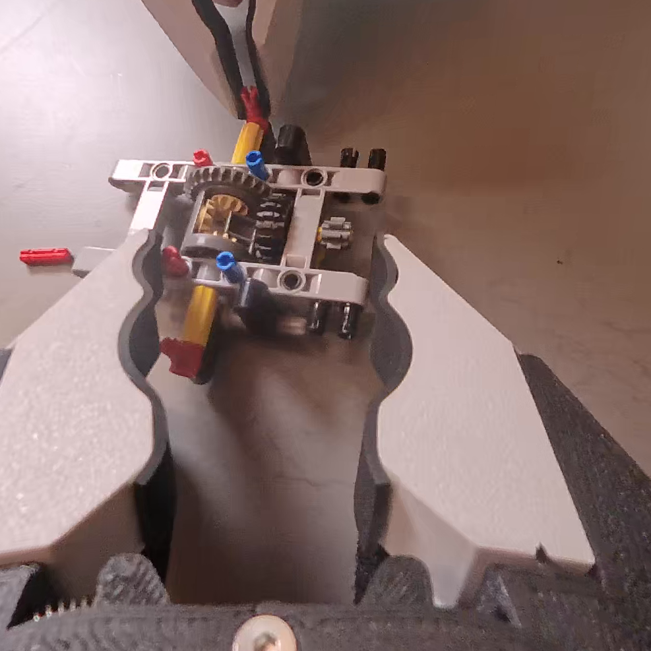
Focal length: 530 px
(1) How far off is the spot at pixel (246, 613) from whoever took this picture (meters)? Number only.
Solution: 0.055
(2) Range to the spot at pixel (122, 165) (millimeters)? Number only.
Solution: 160
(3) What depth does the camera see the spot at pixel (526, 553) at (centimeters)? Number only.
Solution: 6.8
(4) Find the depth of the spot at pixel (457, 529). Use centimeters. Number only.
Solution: 6.9
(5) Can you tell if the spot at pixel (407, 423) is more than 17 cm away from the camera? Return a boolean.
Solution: false
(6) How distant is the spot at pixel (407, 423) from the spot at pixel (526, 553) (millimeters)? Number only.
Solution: 22
